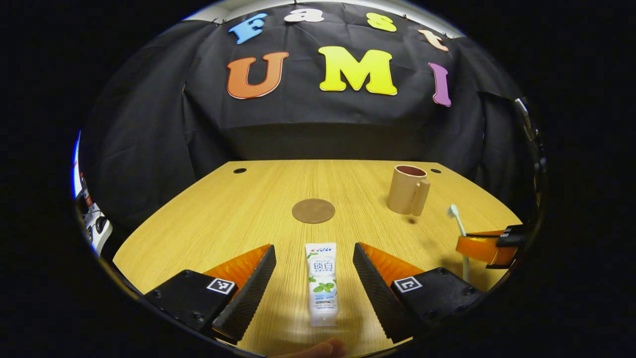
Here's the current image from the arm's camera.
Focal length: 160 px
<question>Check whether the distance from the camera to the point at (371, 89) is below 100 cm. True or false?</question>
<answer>true</answer>
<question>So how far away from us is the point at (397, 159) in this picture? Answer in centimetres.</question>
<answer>67.5 cm</answer>
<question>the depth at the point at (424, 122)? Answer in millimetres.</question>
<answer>573 mm</answer>
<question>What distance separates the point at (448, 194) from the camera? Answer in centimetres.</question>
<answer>37.7 cm</answer>
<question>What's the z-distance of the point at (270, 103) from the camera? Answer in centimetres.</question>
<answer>55.5 cm</answer>
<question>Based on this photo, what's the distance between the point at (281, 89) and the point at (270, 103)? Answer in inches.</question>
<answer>3.3 in</answer>
